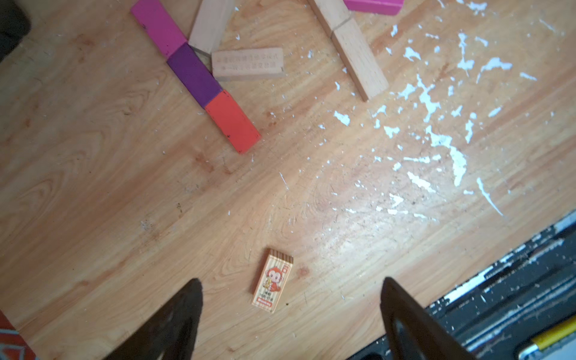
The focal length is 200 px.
Q1. For alignment with the magenta block at pixel (x=169, y=36), how should the TCP move across and up or down in its own frame?
A. 5 in right, 4 in up B. 5 in left, 4 in down C. 5 in left, 4 in up D. 5 in right, 4 in down
A1. C

Q2. can u tell if the red block at pixel (x=231, y=119) is left or right of gripper
A. right B. left
A2. B

Q3. How much does the wrist need to advance for the fingertips to be even with the magenta block at pixel (x=169, y=36)?
A. 15 in B. 30 in C. 7 in
A3. C

